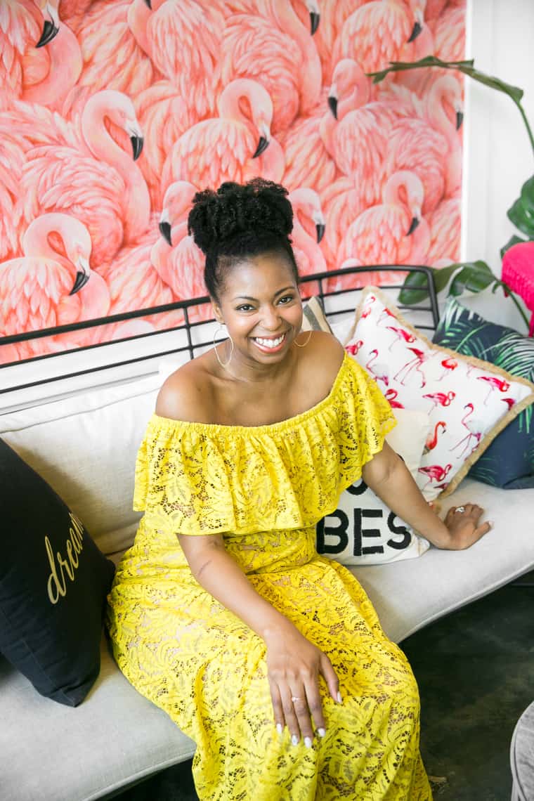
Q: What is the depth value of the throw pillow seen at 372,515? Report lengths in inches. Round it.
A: 86 inches
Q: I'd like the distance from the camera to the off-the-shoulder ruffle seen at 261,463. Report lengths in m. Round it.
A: 1.94 meters
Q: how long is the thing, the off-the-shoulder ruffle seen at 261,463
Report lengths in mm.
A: 487 millimeters
